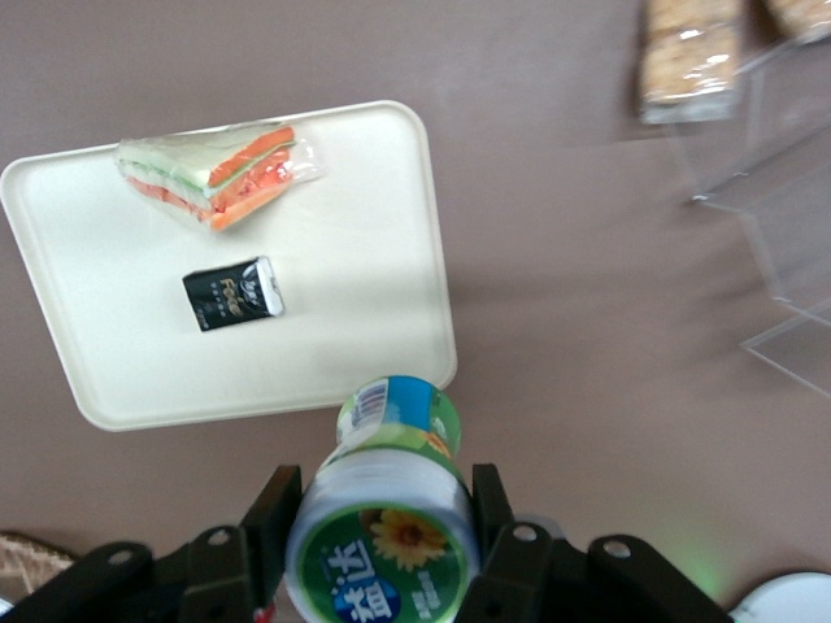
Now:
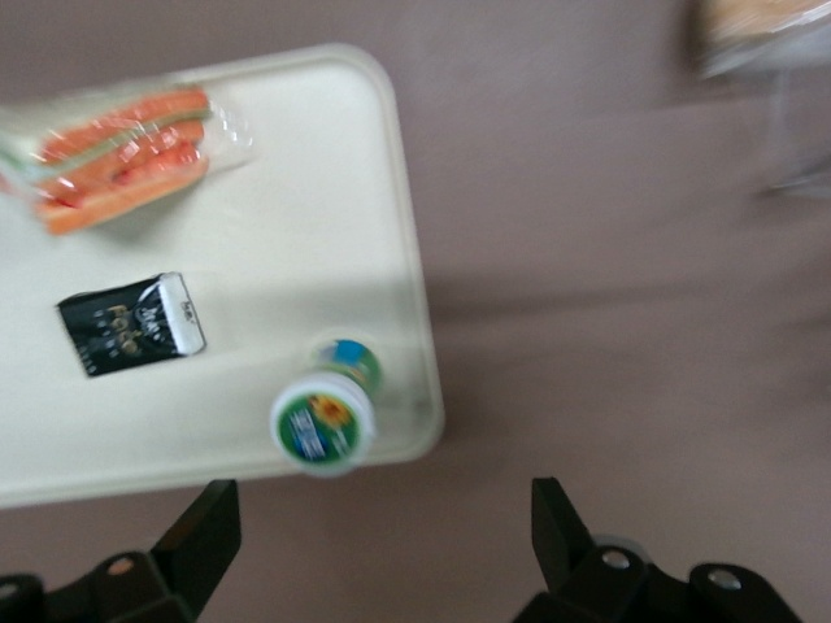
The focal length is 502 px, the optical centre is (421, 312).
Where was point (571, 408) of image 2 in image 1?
[550, 358]
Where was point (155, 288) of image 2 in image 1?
[254, 267]
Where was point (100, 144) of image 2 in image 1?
[238, 170]
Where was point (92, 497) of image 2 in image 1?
[193, 425]
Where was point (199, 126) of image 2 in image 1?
[286, 151]
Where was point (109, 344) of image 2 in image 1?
[220, 307]
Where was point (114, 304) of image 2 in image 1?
[224, 278]
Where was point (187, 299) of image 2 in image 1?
[272, 275]
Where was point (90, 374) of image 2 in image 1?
[203, 329]
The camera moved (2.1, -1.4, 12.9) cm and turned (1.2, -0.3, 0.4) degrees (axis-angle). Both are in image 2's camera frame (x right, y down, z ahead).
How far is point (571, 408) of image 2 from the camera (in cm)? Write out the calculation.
Match in image 1: (550, 358)
Lens distortion: small
Without the rotation = (550, 358) rotated by (-1.2, 0.3, -0.4) degrees = (553, 368)
Shift in y = 368 - 408 = -40 px
Pixels from centre = 368 - 312 = 56 px
Depth = (focal length · move down - pixels from centre · move ahead) / shift = (502 · (-1.4) - 56 · 12.9) / (-40) = (-702.8 - 722.4) / (-40) = -1425.2 / (-40) = 35.6 cm
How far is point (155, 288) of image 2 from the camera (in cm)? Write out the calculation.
Match in image 1: (254, 267)
Lens distortion: small
Without the rotation = (254, 267) rotated by (-1.2, 0.3, -0.4) degrees = (257, 279)
Shift in x = 257 - 155 = 102 px
Pixels from centre = 257 - 421 = -164 px
Depth = (focal length · move right - pixels from centre · move ahead) / shift = (502 · 2.1 - (-164) · 12.9) / 102 = (1054.2 - (-2115.6)) / 102 = 3169.8 / 102 = 31.1 cm
